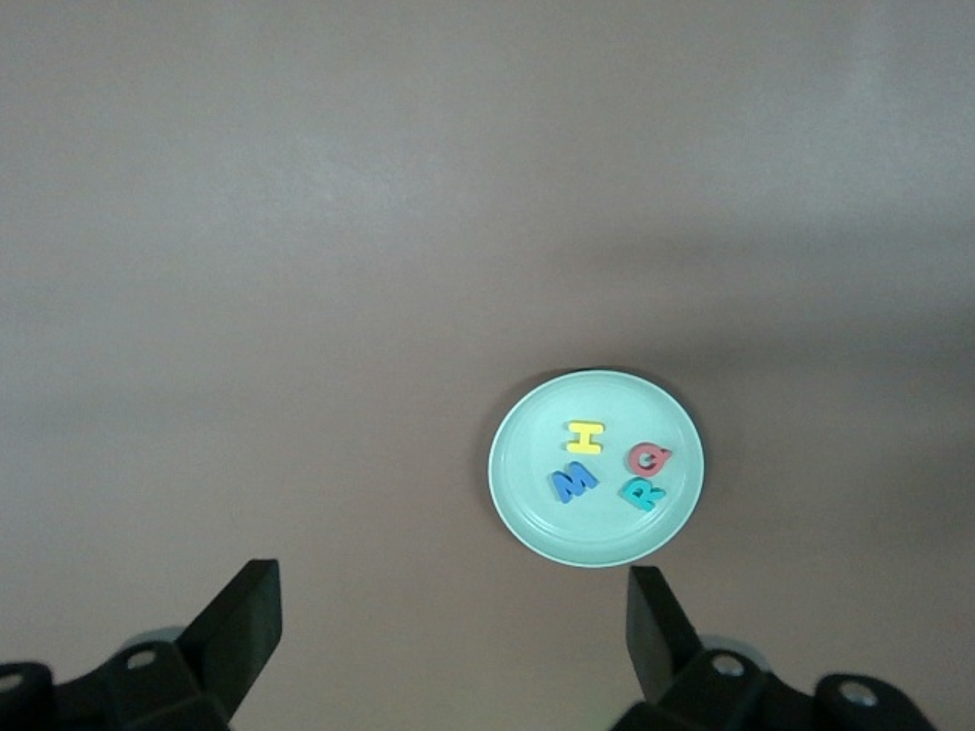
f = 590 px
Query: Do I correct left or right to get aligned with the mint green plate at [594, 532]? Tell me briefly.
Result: Easy: right.
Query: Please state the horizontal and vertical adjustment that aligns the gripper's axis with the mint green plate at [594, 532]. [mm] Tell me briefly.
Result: Shift 112 millimeters to the right and 134 millimeters down.
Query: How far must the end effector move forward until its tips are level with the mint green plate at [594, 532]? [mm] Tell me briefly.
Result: Approximately 413 millimeters.
